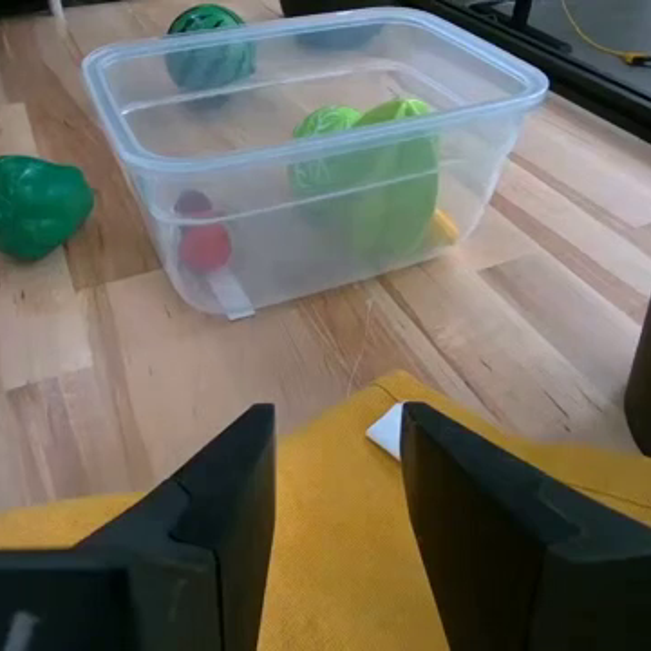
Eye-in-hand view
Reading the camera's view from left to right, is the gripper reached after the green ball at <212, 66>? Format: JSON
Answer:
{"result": "yes"}
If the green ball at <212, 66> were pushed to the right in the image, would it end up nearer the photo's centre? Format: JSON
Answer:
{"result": "yes"}
